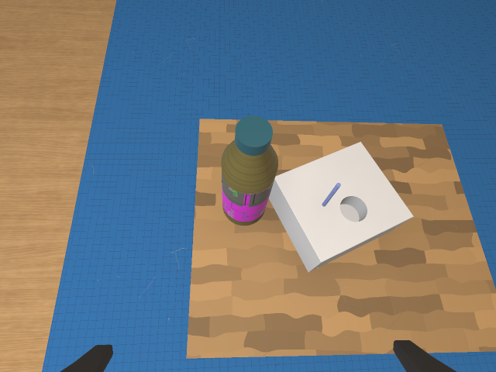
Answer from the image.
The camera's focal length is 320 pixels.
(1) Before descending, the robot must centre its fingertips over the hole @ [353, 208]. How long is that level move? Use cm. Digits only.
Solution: 18
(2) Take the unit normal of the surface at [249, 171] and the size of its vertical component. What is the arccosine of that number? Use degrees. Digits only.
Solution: 67
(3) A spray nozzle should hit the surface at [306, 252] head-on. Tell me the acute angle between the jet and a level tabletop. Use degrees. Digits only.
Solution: 0
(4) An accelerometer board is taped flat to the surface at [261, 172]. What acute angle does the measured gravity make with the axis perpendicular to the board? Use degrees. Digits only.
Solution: 67
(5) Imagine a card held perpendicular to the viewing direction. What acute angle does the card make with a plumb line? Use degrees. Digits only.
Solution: 65
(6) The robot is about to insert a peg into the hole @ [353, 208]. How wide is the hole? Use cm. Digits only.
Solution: 3
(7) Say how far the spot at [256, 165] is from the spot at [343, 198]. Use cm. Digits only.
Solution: 13
